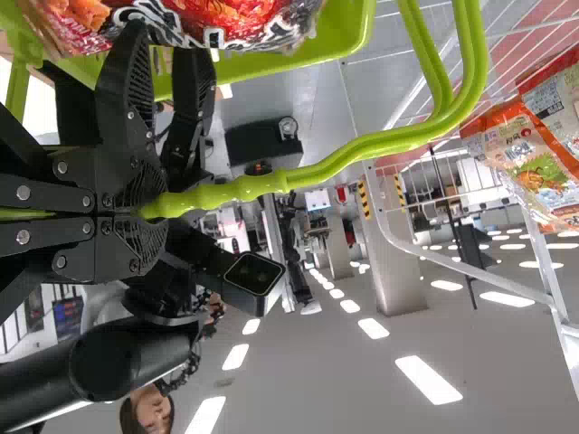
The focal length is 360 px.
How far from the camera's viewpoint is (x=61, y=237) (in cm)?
12.6

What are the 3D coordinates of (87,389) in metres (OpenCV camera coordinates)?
(-0.185, 0.162, 0.323)

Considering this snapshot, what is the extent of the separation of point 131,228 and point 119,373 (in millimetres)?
219

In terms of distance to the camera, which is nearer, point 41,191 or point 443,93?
point 41,191

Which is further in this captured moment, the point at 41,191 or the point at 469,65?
the point at 469,65

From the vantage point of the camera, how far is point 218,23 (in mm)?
209

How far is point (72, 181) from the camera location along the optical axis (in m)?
0.132

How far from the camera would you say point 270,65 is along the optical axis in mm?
353

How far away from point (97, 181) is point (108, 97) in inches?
1.73

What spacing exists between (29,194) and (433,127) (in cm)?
16.9

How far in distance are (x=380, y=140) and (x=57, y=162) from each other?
141 mm

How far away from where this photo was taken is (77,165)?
0.445 ft

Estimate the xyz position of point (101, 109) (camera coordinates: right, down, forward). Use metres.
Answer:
(-0.085, -0.047, 0.160)

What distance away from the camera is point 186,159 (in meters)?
0.296

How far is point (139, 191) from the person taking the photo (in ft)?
0.569

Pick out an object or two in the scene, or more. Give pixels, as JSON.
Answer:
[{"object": "boxy housing", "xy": [254, 276]}]

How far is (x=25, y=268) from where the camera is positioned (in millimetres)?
123
